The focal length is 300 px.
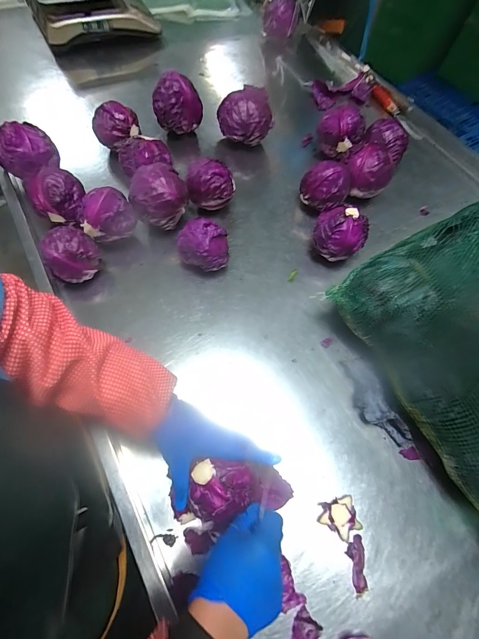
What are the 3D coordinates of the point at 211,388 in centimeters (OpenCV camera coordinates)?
(-4.9, 12.0, 52.8)

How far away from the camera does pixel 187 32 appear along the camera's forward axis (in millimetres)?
1057

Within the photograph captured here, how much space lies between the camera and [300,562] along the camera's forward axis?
42.6cm

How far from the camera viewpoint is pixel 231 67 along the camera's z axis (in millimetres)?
929

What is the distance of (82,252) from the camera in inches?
20.83

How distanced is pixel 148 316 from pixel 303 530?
0.43m

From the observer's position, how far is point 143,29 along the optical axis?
917mm

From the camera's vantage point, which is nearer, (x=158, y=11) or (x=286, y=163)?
(x=286, y=163)

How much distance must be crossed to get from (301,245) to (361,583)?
0.59m

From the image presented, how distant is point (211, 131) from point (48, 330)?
30.14 inches

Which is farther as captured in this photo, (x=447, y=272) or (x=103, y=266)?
(x=103, y=266)

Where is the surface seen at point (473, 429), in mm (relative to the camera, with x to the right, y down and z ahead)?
(314, 148, 405)

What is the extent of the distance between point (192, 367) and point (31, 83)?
979mm

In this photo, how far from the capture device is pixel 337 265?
2.160 feet

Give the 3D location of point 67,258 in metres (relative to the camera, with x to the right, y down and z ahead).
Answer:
(-0.295, -0.105, 0.519)

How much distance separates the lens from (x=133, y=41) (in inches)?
37.03

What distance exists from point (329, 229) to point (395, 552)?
53.2 centimetres

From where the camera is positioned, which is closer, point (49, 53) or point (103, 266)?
point (103, 266)

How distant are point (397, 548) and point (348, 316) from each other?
349 millimetres

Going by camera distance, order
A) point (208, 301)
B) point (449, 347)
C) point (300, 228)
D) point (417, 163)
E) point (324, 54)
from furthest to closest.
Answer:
point (324, 54) → point (417, 163) → point (300, 228) → point (208, 301) → point (449, 347)

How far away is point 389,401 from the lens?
1.692 feet

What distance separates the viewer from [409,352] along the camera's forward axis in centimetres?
45.9

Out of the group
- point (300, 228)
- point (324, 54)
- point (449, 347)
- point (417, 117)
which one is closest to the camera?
point (449, 347)
